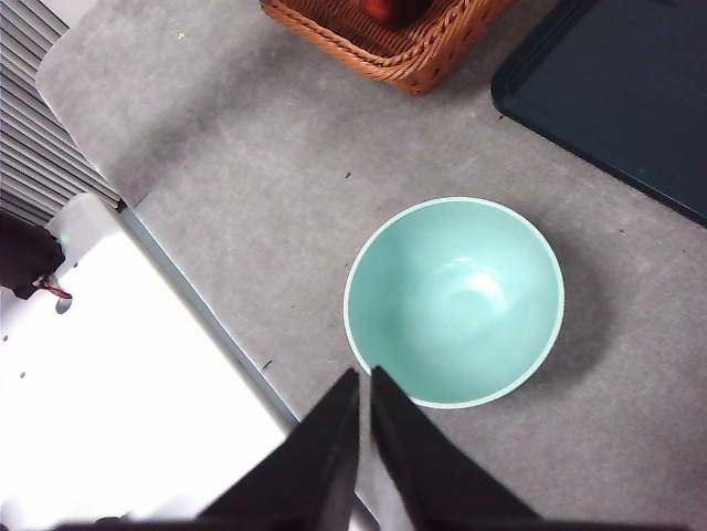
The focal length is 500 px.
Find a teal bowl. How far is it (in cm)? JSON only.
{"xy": [453, 302], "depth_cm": 32.3}
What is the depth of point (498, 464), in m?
0.282
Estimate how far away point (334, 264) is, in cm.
36.9
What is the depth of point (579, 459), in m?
0.269
